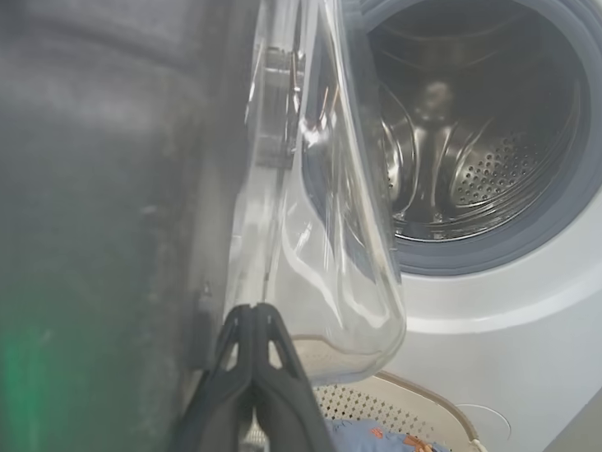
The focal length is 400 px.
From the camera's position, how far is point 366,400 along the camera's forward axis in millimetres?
578

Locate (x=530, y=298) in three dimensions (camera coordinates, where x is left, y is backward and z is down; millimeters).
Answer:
(-266, -490, 85)

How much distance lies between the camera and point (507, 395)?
53.7 cm

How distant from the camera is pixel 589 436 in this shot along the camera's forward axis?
707 mm

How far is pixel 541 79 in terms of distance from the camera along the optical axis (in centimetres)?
40.0

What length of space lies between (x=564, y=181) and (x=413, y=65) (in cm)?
19.1

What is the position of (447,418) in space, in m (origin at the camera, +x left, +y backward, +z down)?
(-0.191, -0.536, 0.251)

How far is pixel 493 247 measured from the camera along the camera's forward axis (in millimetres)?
480

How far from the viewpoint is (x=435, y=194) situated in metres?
0.495

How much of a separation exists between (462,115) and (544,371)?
1.063 feet

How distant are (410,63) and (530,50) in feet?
0.349

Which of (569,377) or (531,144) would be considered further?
(569,377)

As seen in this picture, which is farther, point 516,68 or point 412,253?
point 412,253

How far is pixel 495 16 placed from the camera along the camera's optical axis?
387mm

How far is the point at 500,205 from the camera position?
0.467 meters

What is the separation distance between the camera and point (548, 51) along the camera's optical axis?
387mm

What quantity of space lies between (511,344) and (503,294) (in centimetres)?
6.3

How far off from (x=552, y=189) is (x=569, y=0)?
17.3cm

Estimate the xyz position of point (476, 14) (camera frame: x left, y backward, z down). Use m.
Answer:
(-0.160, -0.391, -0.193)

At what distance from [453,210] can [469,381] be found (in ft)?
0.759
